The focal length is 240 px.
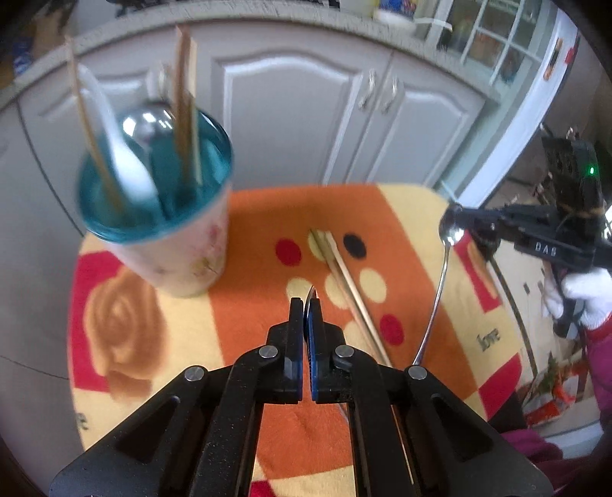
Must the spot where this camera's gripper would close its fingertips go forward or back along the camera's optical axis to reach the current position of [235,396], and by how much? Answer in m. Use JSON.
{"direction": "back", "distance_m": 0.073}

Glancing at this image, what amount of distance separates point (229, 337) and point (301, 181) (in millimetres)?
557

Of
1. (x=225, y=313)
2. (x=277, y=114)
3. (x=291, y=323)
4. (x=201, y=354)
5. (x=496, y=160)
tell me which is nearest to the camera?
(x=291, y=323)

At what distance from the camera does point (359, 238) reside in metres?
0.287

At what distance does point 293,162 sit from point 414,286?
470mm

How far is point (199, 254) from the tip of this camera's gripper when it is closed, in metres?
0.084

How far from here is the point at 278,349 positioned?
0.263 feet

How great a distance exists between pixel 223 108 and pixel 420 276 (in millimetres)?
483

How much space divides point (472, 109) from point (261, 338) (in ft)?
2.895

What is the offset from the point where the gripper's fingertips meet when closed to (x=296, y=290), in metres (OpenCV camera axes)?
(-0.006, 0.005, 0.103)

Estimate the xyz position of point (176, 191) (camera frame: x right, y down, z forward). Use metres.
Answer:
(-0.111, -0.052, 0.182)

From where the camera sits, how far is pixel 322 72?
1.304ft

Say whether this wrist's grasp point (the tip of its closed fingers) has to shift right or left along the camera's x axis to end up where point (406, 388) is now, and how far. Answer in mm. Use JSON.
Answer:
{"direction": "right", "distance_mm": 34}

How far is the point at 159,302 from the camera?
0.198 meters

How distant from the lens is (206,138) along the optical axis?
162 mm

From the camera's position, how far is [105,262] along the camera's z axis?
20.3 centimetres

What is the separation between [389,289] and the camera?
0.254m

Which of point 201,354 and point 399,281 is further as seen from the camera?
point 399,281

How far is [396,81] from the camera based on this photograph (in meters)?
0.436

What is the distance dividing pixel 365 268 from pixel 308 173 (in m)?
0.462

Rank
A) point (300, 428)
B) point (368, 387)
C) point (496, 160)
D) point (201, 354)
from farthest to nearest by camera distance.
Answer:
point (496, 160), point (201, 354), point (300, 428), point (368, 387)

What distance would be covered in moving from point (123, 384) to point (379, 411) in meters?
0.222

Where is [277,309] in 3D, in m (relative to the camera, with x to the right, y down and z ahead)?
(-0.024, 0.057, 0.219)

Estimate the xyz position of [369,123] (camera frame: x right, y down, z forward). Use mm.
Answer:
(178, -337, 545)

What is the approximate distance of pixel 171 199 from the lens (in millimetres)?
167

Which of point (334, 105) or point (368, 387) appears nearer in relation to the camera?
point (368, 387)
